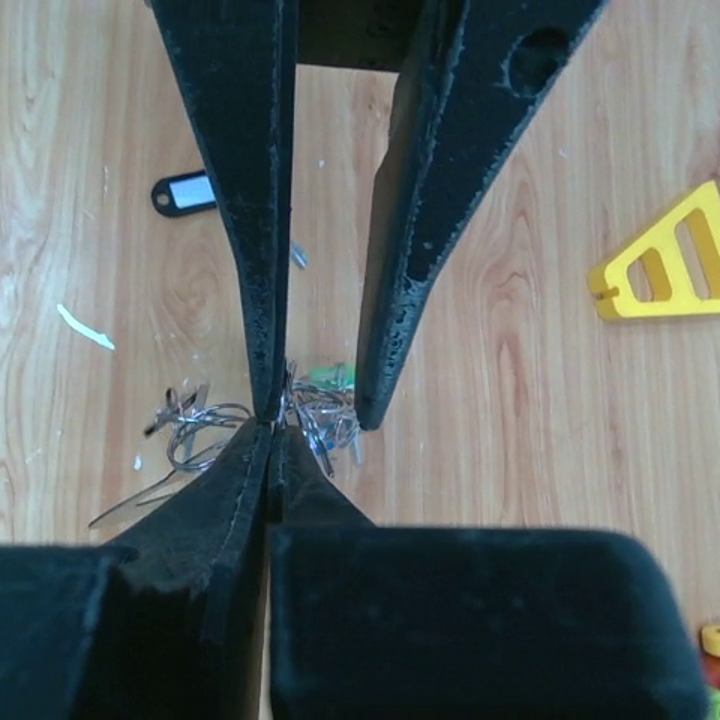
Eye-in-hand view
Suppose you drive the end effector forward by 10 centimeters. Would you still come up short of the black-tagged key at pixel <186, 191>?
Yes.
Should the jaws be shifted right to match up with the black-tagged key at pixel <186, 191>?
No.
